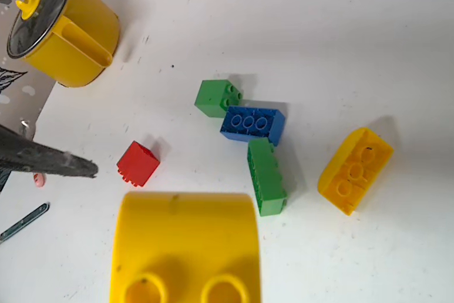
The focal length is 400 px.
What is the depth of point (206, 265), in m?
0.085
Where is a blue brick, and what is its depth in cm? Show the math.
Position in the image: (246, 123)
Endpoints: (224, 120), (282, 128)
Size in the image = √((282 − 224)² + (128 − 120)²) = 59 px
True size ≈ 6.6 cm
Depth = focal length × true size ÷ size in the image = 400 × 6.6 ÷ 59 = 44.7 cm
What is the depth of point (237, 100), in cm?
46.2
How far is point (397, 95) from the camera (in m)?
0.355
